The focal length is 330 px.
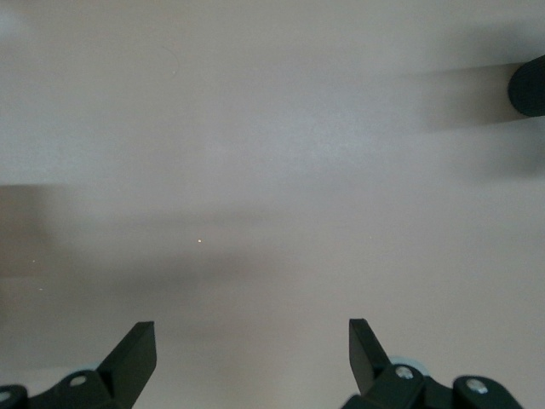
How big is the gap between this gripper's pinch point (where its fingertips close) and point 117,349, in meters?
0.061

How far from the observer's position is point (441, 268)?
23.89 inches

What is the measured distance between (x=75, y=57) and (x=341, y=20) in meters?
0.464

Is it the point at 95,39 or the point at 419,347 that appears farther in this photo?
the point at 419,347

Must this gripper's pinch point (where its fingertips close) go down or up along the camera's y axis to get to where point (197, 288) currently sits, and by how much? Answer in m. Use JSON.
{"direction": "down", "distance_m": 0.094}

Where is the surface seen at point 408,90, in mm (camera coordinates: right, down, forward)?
(233, -201, 571)

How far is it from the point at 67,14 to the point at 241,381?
2.398 feet

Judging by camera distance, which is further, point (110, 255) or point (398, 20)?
point (110, 255)

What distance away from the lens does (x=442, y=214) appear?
1.953 ft

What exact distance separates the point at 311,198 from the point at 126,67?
0.396 meters

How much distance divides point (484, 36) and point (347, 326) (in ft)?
1.866

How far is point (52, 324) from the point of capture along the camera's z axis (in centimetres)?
62.3

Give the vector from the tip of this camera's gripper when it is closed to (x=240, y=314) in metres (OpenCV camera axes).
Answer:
(-0.053, 0.145, 0.455)

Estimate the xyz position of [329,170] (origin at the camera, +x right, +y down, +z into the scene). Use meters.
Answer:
(0.097, -0.062, 0.588)

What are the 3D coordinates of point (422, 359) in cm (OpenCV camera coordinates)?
(28.4, 29.4, 62.7)

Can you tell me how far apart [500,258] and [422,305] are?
0.544 ft

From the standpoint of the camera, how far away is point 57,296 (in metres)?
0.616

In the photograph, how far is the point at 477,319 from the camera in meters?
0.618

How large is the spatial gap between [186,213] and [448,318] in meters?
0.528

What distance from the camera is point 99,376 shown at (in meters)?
0.112

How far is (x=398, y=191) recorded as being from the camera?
0.591 metres

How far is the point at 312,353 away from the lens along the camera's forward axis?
2.056 feet

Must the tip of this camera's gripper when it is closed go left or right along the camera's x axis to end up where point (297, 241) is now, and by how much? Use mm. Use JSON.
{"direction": "right", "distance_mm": 53}

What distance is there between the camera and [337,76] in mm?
569
